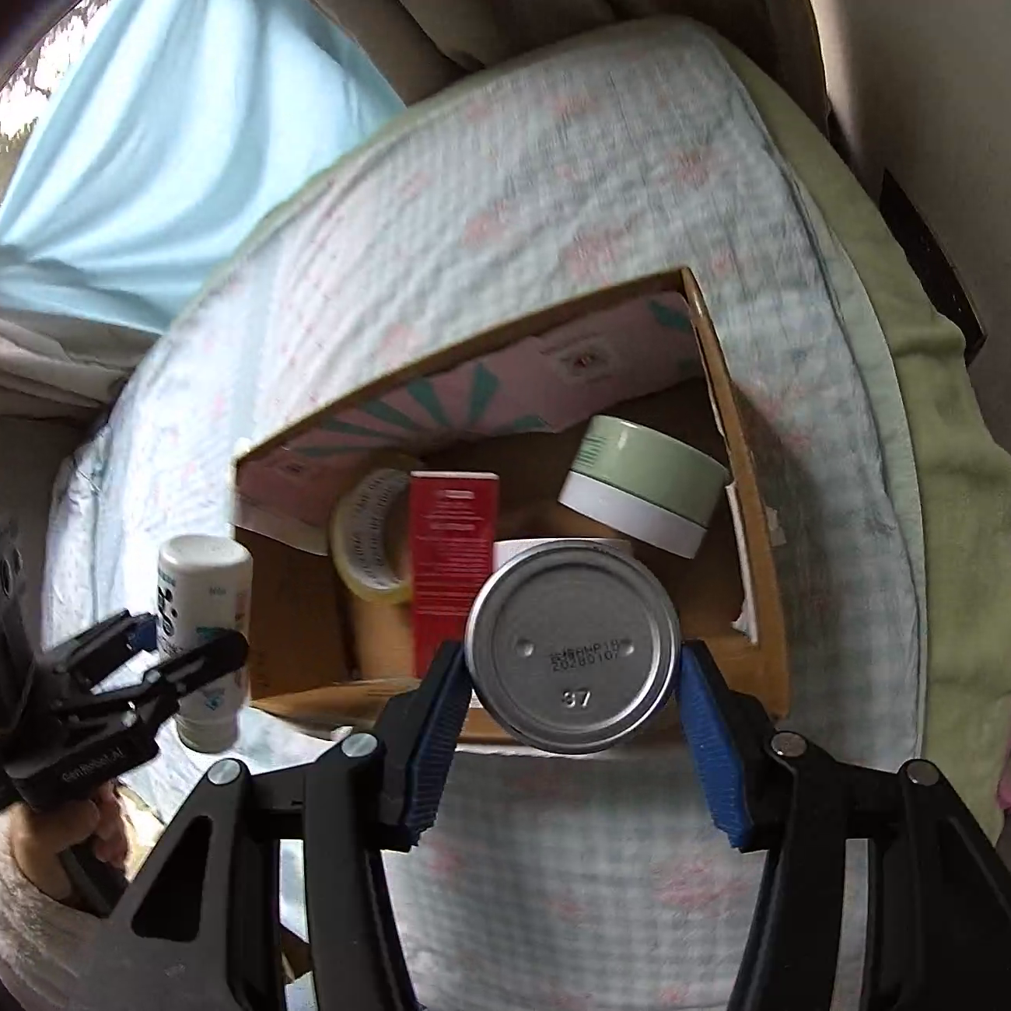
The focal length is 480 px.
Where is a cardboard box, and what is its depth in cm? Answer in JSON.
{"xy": [505, 401], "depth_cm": 23.6}
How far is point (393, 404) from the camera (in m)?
0.233
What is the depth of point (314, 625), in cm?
30.9
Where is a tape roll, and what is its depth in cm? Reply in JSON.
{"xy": [358, 521], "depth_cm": 30.2}
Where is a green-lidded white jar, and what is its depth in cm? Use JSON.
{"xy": [635, 479], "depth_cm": 19.0}
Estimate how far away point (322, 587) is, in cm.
32.2
